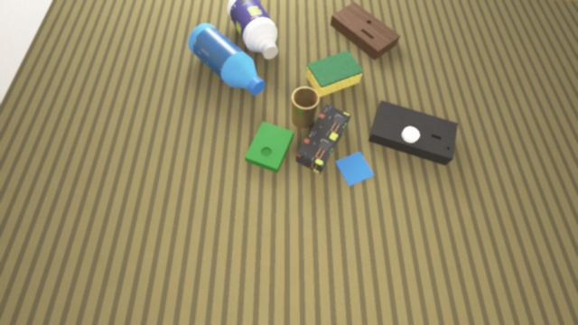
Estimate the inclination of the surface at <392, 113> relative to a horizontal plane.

approx. 0°

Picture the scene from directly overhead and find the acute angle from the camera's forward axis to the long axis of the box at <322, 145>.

approx. 25°

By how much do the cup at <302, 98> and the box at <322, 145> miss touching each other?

approx. 8 millimetres

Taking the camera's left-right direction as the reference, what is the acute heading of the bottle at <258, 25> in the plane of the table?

approx. 64°

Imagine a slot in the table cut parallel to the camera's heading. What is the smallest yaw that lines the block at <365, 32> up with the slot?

approx. 45°

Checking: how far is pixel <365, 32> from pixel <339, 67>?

approx. 126 millimetres

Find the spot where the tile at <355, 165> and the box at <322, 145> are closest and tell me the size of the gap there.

approx. 12 millimetres

